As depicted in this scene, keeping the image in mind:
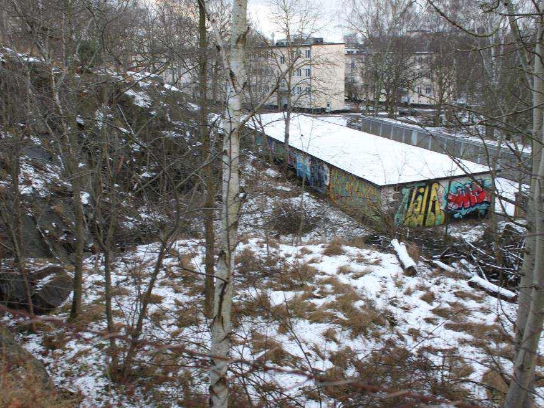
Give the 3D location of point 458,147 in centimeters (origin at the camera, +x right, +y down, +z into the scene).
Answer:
(1011, -308, 2087)

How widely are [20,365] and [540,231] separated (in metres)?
4.96

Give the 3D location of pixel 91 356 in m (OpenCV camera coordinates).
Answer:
(-2.45, 2.08, 5.30)

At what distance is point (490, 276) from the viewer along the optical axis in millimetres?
8515

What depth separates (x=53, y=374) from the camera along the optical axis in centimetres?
483

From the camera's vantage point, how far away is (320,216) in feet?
48.1

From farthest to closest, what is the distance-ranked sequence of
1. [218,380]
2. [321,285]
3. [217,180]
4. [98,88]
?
[321,285]
[98,88]
[217,180]
[218,380]

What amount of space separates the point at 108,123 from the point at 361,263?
7.07 metres

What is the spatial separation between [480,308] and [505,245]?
2585 millimetres

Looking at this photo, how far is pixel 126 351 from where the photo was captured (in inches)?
196

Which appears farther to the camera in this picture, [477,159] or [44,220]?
[477,159]

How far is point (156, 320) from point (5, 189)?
2889mm

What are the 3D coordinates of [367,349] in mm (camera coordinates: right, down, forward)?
(1412, 2143, 5672)

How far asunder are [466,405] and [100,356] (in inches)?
192

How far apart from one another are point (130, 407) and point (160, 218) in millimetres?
2241

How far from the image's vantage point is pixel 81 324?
5885 mm

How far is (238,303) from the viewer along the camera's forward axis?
670 cm

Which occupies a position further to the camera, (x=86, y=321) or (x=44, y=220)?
(x=44, y=220)

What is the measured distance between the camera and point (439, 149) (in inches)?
855

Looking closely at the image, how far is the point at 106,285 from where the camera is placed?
462cm

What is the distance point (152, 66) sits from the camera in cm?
608

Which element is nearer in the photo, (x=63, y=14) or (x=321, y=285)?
(x=63, y=14)

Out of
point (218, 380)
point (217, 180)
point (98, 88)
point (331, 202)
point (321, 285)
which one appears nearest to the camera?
point (218, 380)
